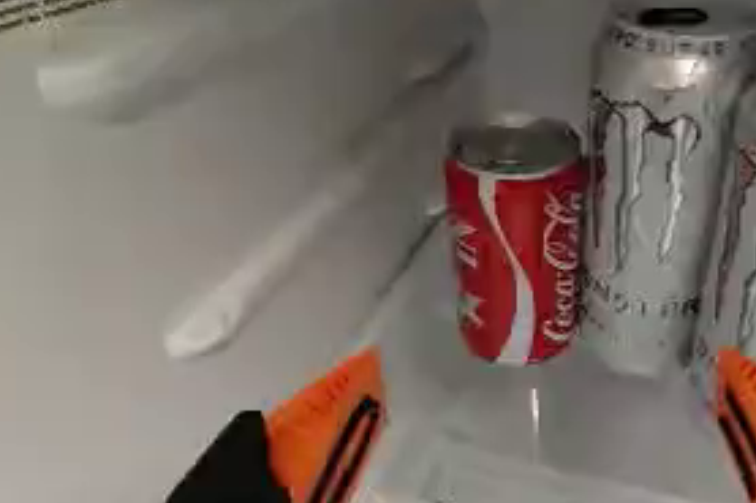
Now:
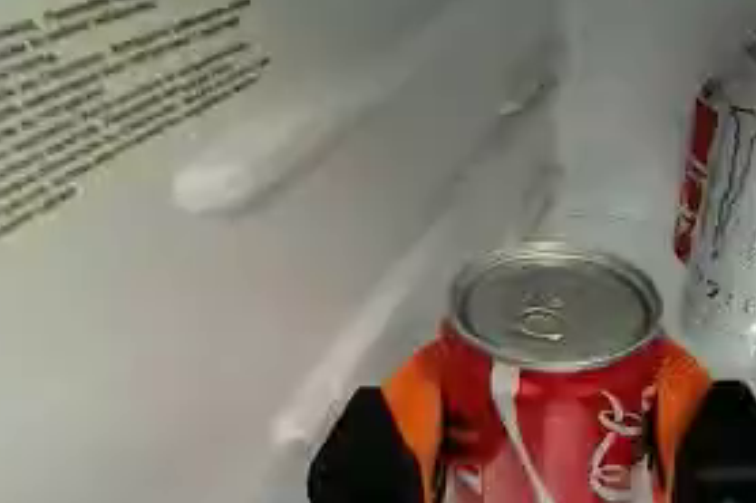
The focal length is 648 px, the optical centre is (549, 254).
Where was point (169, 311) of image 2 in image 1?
[40, 198]
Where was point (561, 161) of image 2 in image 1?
hidden
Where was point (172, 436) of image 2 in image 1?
[50, 322]
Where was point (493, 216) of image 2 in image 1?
[412, 174]
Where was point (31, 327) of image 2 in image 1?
out of view
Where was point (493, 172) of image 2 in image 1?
[408, 130]
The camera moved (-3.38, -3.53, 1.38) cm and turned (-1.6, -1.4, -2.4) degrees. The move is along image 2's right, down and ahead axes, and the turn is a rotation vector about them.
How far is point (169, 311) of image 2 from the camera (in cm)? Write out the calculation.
In image 1: (40, 198)
Lens distortion: small
Without the rotation = (40, 198) rotated by (1.6, 1.4, 2.4) degrees = (67, 160)
Shift in y = 160 - 311 = -151 px
Pixels from centre = 160 - 254 = -94 px
Depth = (focal length × move down - pixels from centre × move ahead) / shift = (648 × (-3.53) - (-94) × 1.38) / (-151) = (-2287.44 - (-129.72)) / (-151) = -2157.72 / (-151) = 14.3 cm
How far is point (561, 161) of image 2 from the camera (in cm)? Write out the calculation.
In image 1: hidden, so can't triangulate
Depth by eye ≈ 41.9 cm
